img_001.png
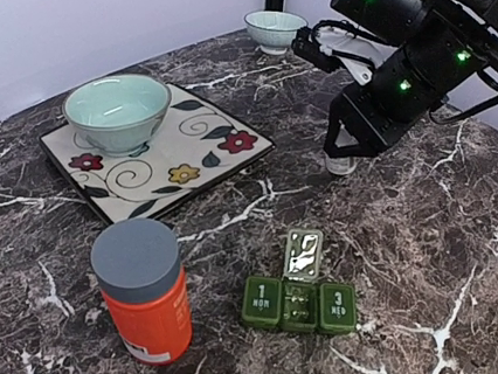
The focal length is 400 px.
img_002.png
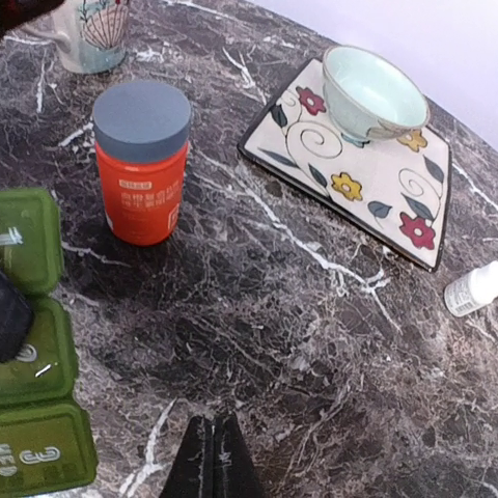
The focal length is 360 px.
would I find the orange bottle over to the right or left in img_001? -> left
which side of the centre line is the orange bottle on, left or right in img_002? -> left
